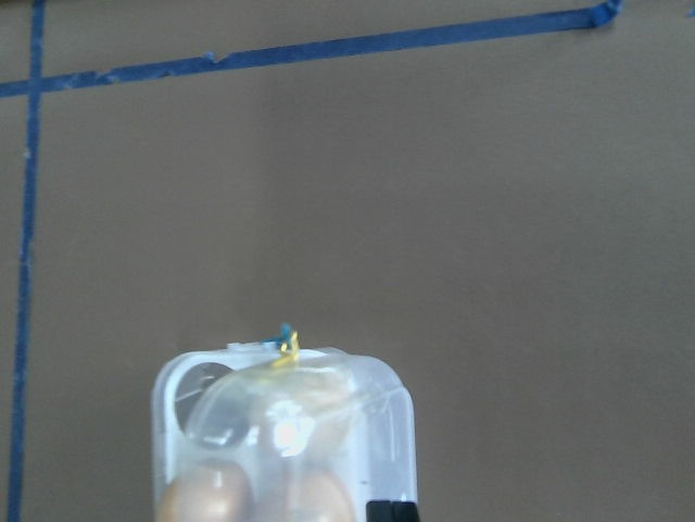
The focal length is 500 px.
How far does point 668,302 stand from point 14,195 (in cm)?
38.3

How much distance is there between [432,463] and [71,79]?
12.51 inches

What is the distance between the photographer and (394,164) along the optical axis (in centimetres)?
26.8

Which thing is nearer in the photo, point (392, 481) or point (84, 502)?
point (392, 481)

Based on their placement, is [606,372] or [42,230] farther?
[42,230]

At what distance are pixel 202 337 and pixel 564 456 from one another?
0.199 metres

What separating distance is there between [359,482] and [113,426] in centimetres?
15.8

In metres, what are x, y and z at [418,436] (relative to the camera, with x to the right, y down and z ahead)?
(0.035, 0.090, 0.255)

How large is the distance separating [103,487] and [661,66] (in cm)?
37.6

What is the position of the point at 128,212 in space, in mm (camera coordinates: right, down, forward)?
(-134, -28, 305)

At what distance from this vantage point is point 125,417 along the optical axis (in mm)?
296

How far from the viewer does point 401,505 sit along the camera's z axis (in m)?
0.168

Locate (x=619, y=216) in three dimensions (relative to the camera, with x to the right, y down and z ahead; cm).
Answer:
(13.0, -2.0, 24.0)

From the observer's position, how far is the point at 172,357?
0.956 ft

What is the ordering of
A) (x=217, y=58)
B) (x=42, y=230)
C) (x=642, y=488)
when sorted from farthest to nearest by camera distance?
(x=42, y=230) > (x=217, y=58) > (x=642, y=488)

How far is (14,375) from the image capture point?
1.037 feet

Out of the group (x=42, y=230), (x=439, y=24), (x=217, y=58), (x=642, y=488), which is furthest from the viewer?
(x=42, y=230)

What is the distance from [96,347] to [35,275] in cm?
6.5

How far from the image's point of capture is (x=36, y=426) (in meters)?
0.310

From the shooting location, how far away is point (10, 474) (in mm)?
311

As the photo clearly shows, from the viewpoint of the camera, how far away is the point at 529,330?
24.7cm

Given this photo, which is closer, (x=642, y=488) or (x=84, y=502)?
(x=642, y=488)

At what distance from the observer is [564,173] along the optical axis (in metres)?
0.248
